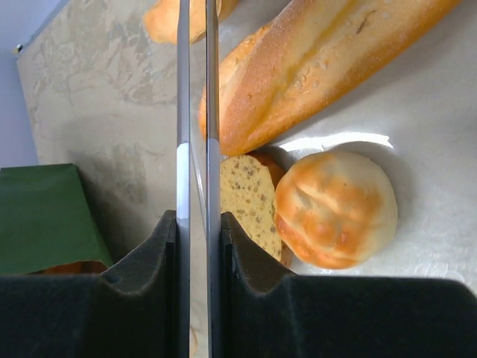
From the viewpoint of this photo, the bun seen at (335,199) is 186 mm away.
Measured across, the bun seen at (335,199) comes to 73 mm.
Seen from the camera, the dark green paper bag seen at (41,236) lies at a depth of 362 mm.
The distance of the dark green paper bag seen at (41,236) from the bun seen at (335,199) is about 319 mm.
